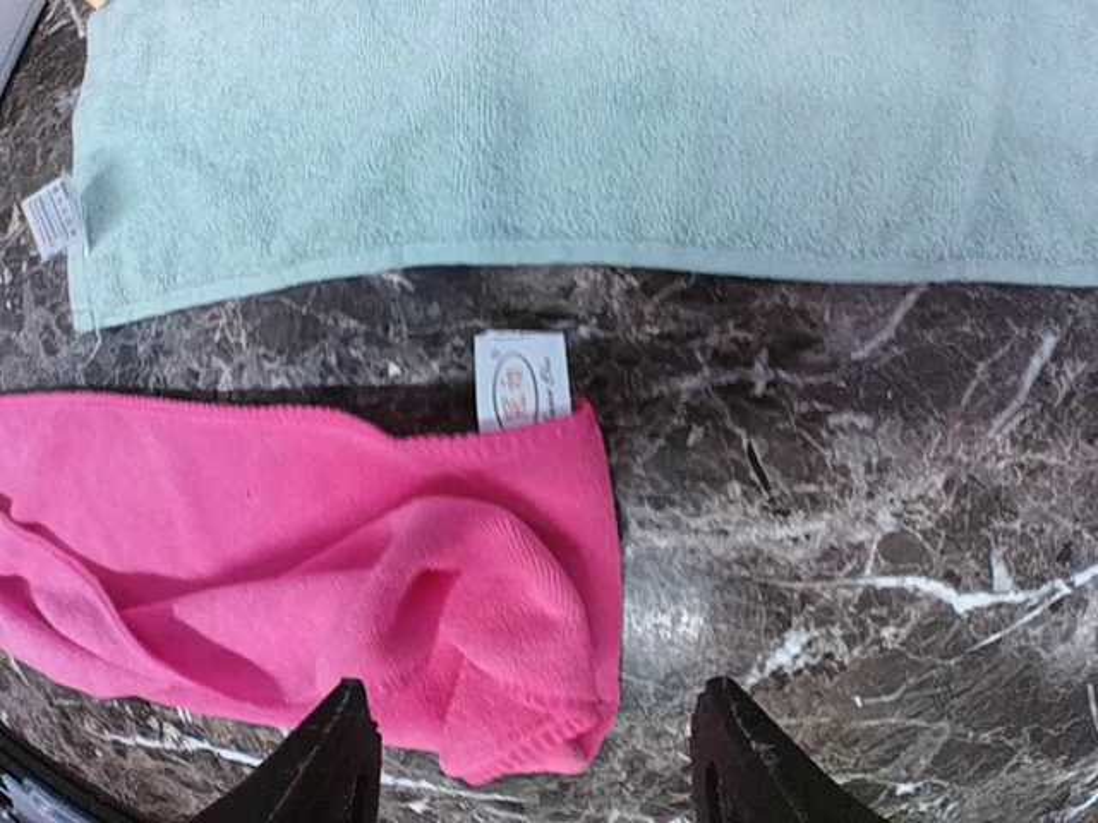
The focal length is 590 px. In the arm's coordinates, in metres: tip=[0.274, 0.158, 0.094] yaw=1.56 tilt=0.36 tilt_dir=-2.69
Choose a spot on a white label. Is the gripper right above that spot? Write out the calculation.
White label: at (524, 390)
Going straight down, the gripper lands at: (571, 588)
Offset right in the image ≈ -0.015 m
Offset up in the image ≈ 0.050 m
Image right, in the arm's axes = (cos(yaw), sin(yaw)) = (cos(1.56), sin(1.56)) = (0.011, 1.000)
Image up, in the arm's axes = (-sin(yaw), cos(yaw)) = (-1.000, 0.011)
Move = offset right × image right + offset up × image up = -0.015 × (0.011, 1.000) + 0.050 × (-1.000, 0.011) = (-0.050, -0.014) m
Target = tip + move = (0.274, 0.158) + (-0.050, -0.014) = (0.224, 0.144) m
Distance to move = √((-0.050)² + (-0.014)²) = 0.052 m
Lined up (within 0.02 m)? 0.052 ≥ 0.02, so no
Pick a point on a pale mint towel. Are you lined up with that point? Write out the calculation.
Pale mint towel: at (271, 144)
Going straight down, the gripper lands at: (571, 588)
Offset right in the image ≈ -0.103 m
Offset up in the image ≈ 0.134 m
Image right, in the arm's axes = (cos(yaw), sin(yaw)) = (cos(1.56), sin(1.56)) = (0.011, 1.000)
Image up, in the arm's axes = (-sin(yaw), cos(yaw)) = (-1.000, 0.011)
Move = offset right × image right + offset up × image up = -0.103 × (0.011, 1.000) + 0.134 × (-1.000, 0.011) = (-0.135, -0.102) m
Target = tip + move = (0.274, 0.158) + (-0.135, -0.102) = (0.139, 0.056) m
Distance to move = √((-0.135)² + (-0.102)²) = 0.169 m
Lined up (within 0.02 m)? 0.169 ≥ 0.02, so no
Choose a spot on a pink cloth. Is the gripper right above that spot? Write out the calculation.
Pink cloth: at (223, 561)
Going straight down, the gripper lands at: (571, 588)
Offset right in the image ≈ -0.138 m
Offset up in the image ≈ -0.017 m, ignoring height (the point only appears above the landing spot because of the viewpoint)
Image right, in the arm's axes = (cos(yaw), sin(yaw)) = (cos(1.56), sin(1.56)) = (0.011, 1.000)
Image up, in the arm's axes = (-sin(yaw), cos(yaw)) = (-1.000, 0.011)
Move = offset right × image right + offset up × image up = -0.138 × (0.011, 1.000) + (-0.017) × (-1.000, 0.011) = (0.015, -0.138) m
Target = tip + move = (0.274, 0.158) + (0.015, -0.138) = (0.289, 0.020) m
Distance to move = √(0.015² + (-0.138)²) = 0.139 m
Lined up (within 0.02 m)? 0.139 ≥ 0.02, so no
